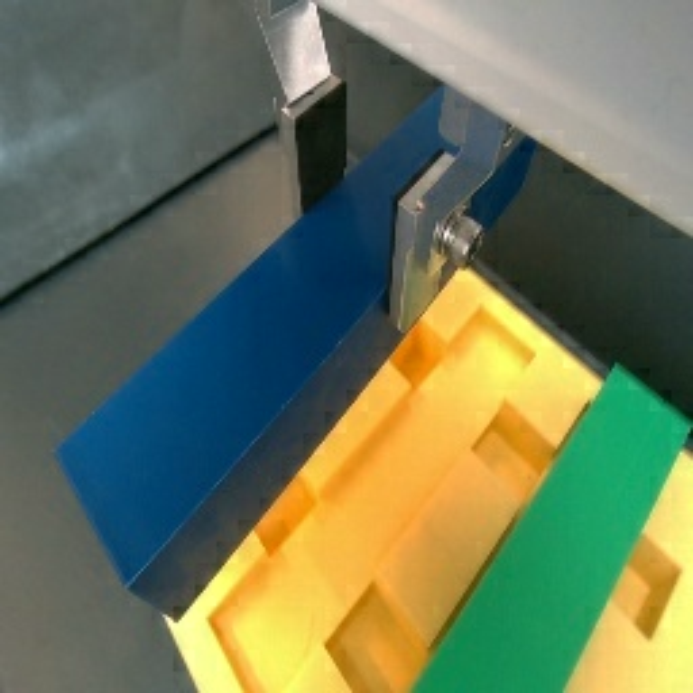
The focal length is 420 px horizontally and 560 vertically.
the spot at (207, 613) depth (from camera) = 7.4in
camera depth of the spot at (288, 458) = 5.4in
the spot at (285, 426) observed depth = 5.0in
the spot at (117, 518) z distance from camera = 4.2in
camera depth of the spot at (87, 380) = 12.2in
